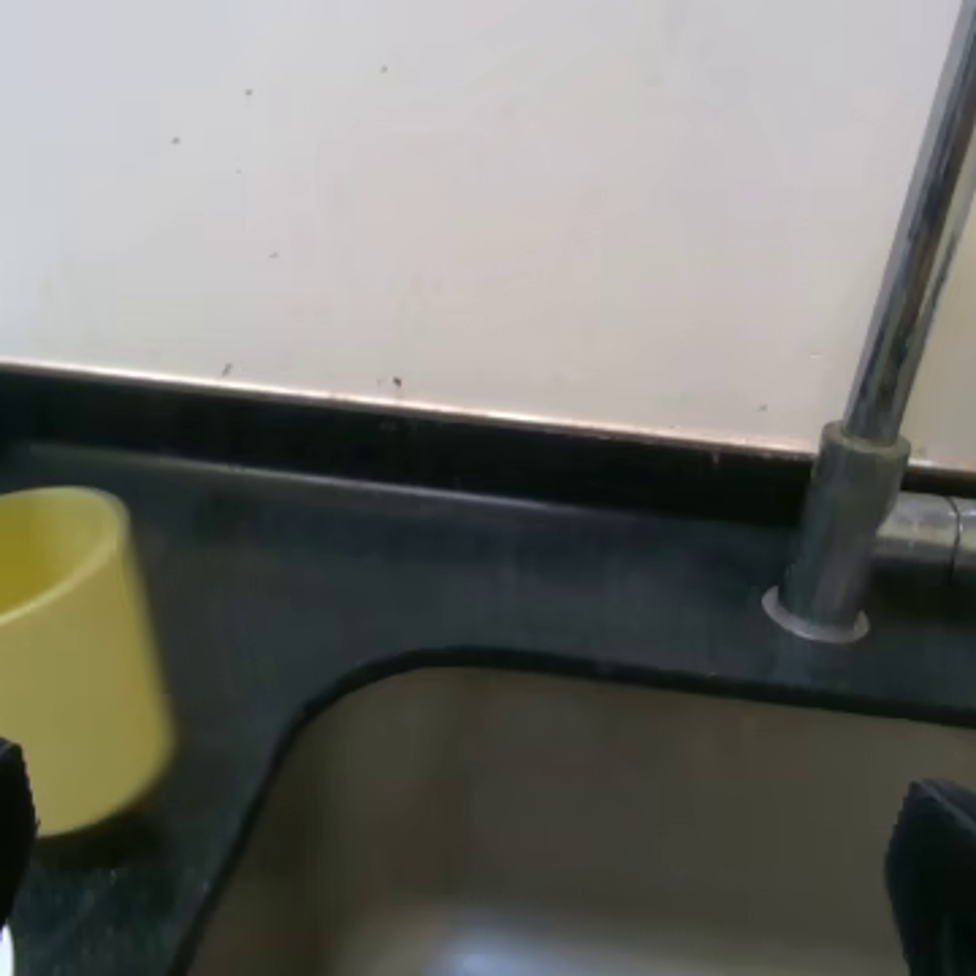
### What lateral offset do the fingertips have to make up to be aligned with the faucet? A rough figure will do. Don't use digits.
Right by seventeen centimetres

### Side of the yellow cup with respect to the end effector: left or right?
Left

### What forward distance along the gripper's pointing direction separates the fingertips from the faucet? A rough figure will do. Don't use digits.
Twenty-six centimetres

